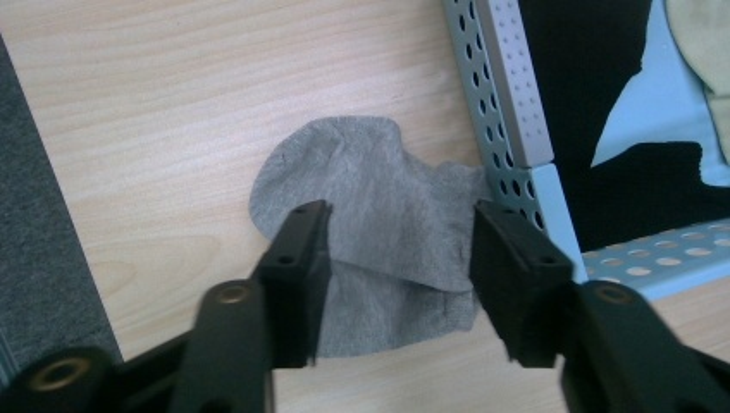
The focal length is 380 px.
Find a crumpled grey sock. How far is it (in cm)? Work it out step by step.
Position in the image: (379, 224)
Edges: (367, 116), (367, 353)
Size in the image = 353 - 116 = 237 px
Actual size ≈ 13.3 cm
Distance = focal length * actual size / size in the image = 380 * 13.3 / 237 = 21.3 cm
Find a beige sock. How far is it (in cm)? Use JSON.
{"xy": [701, 26], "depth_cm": 22.6}
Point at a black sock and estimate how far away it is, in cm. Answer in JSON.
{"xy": [603, 86], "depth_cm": 22.1}
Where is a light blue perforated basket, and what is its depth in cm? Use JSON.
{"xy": [517, 104], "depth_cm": 14.0}
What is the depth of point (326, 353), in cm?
20.6
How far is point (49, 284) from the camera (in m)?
0.801
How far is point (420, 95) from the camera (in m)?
0.216
